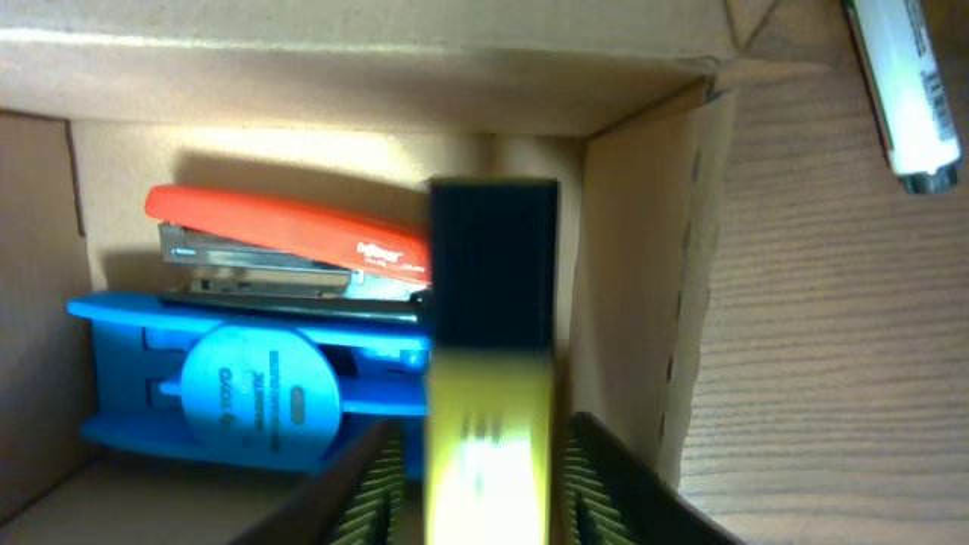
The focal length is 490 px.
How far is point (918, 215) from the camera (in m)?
0.163
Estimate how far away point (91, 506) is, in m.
0.168
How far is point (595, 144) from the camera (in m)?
0.151
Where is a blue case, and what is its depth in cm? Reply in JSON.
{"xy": [233, 388], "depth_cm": 15.8}
